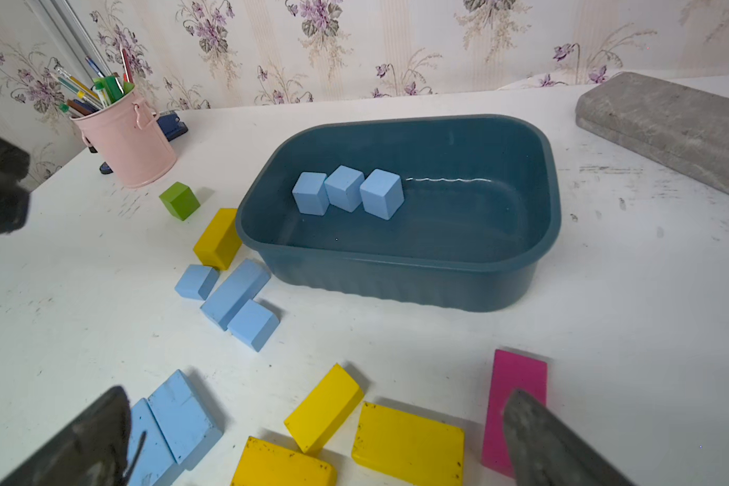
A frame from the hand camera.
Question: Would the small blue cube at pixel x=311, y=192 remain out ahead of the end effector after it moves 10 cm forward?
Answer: yes

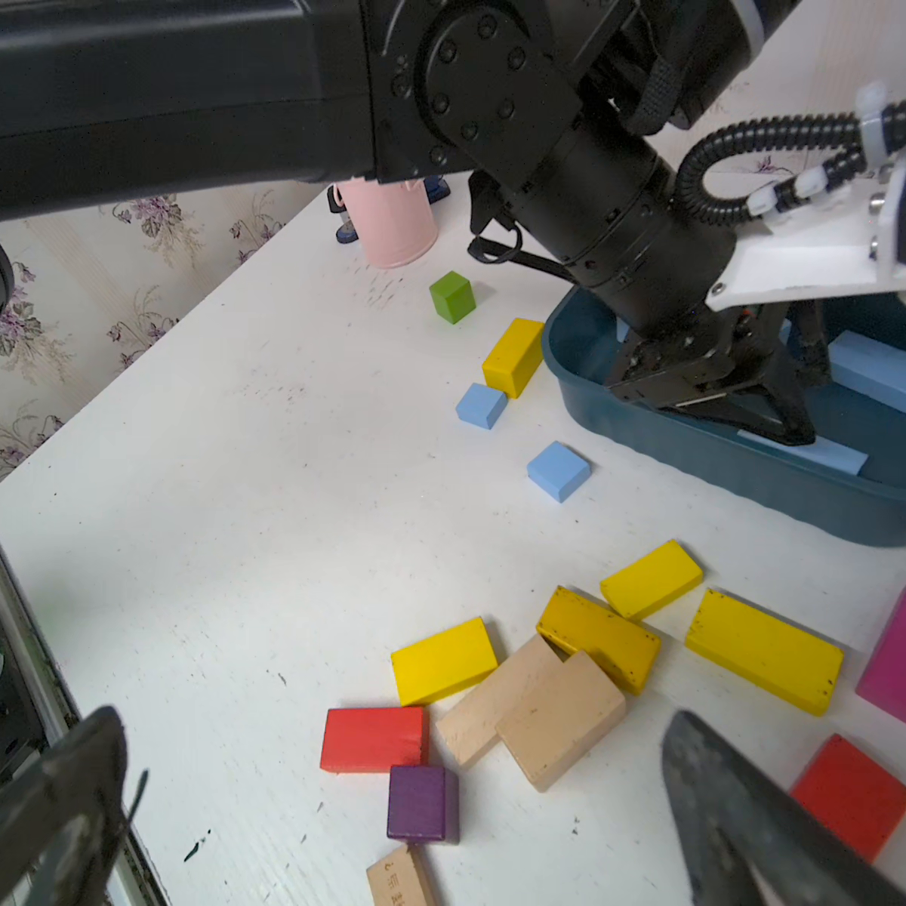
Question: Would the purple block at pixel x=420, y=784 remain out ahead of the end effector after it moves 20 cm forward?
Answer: no

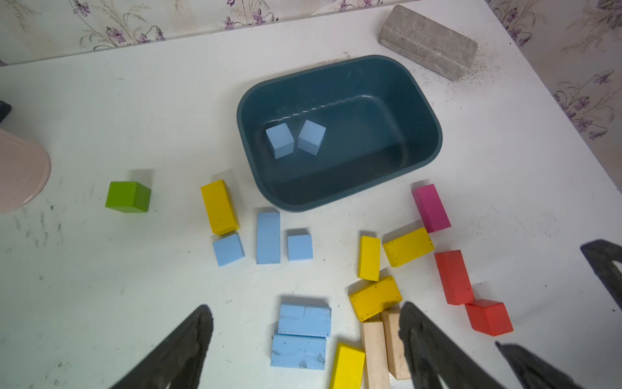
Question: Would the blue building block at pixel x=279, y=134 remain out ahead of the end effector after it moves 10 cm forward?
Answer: yes

